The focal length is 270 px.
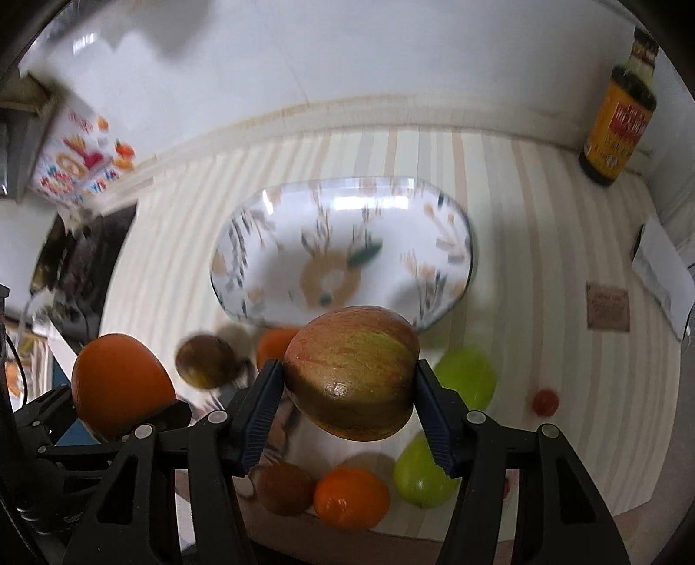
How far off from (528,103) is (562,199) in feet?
0.443

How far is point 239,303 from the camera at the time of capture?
274 mm

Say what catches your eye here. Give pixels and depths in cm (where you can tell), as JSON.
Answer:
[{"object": "yellow-labelled dark bottle", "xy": [621, 121]}, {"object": "brown card", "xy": [606, 306]}, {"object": "red-green apple", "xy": [352, 370], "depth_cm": 9.7}, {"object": "brown apple", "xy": [206, 360], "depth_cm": 23.7}, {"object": "oval deer-pattern plate", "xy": [451, 243], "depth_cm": 22.9}, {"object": "small red fruit", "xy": [544, 401], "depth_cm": 16.9}]

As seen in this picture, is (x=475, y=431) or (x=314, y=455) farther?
(x=314, y=455)

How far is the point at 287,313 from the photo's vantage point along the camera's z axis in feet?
0.841

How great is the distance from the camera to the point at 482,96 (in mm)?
237

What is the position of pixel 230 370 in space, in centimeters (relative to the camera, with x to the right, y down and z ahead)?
(-12.2, 8.0, 26.0)

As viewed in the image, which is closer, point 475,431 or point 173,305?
point 475,431

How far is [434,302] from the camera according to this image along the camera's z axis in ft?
0.707

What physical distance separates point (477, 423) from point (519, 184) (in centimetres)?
29.9

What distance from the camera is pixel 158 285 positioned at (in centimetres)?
35.3

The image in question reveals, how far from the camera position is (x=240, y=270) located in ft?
0.979

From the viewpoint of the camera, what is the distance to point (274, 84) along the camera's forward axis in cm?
27.4

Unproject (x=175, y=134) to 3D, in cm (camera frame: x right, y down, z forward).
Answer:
(-31.9, -30.2, 36.1)

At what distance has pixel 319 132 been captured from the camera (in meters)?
0.347

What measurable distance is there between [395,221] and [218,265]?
0.208 metres

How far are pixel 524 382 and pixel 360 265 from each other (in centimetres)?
19.4

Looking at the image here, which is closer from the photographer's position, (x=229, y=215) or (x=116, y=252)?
(x=229, y=215)
